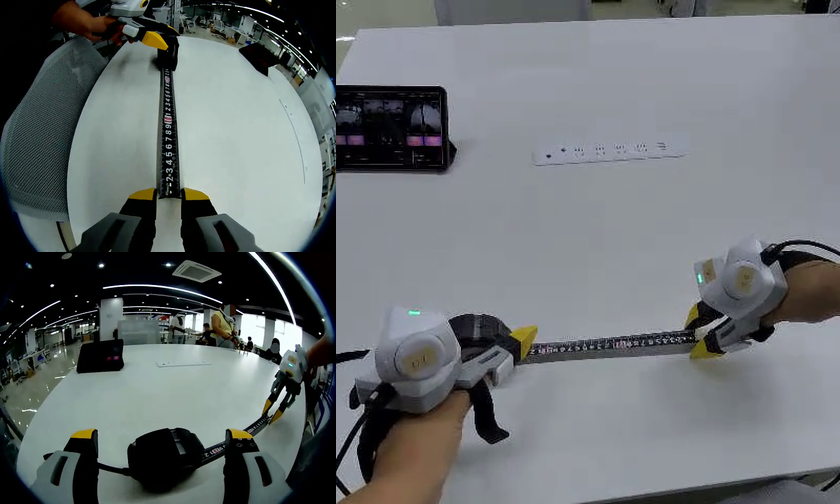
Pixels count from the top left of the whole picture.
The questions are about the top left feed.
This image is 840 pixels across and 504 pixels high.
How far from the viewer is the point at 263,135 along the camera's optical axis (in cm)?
15.9

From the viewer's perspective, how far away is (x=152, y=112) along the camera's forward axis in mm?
173

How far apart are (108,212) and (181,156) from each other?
0.130 metres

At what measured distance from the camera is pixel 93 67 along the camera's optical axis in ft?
0.751

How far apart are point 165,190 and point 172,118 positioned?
9.8 cm

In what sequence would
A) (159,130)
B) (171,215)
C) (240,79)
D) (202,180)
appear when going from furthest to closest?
(240,79) → (159,130) → (202,180) → (171,215)

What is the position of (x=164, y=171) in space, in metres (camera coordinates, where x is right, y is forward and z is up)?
(-0.005, 0.118, -0.042)

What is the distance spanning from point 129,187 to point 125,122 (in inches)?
3.82

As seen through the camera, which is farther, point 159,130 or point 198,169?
point 159,130

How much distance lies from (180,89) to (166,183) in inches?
6.41

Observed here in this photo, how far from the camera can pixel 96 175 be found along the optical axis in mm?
127

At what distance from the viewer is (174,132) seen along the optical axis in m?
0.151

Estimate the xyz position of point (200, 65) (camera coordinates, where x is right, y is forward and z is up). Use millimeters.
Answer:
(81, 240, 175)

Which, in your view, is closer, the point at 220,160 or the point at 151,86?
the point at 220,160

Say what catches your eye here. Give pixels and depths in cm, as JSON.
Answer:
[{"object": "black numbered blade", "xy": [168, 131], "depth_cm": 14.9}]

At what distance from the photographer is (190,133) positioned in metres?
0.158

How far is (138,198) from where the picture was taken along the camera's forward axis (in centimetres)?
7.8

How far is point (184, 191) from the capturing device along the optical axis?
93 mm
